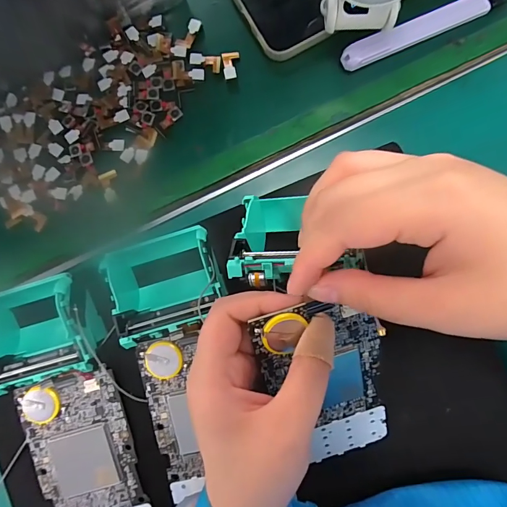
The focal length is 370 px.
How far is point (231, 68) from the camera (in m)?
0.264
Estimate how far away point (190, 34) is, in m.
0.267
